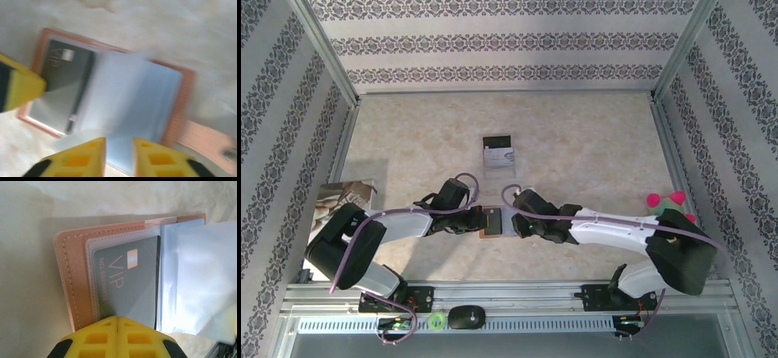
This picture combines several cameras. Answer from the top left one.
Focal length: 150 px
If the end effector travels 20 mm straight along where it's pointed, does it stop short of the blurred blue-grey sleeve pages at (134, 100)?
yes
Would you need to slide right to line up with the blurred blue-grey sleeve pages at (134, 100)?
yes
